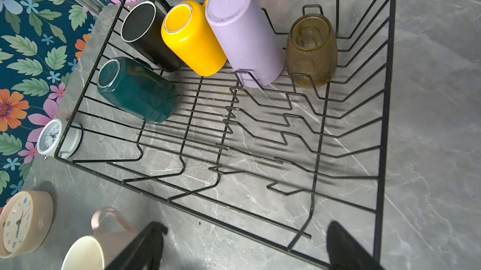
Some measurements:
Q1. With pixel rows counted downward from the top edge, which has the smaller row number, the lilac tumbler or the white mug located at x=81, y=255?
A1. The lilac tumbler.

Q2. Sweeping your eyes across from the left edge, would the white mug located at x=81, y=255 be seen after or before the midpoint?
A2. Before.

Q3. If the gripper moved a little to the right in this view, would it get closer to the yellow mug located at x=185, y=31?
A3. No.

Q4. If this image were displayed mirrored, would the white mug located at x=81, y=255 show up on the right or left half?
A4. Right.

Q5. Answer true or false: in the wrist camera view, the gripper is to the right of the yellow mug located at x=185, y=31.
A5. True.

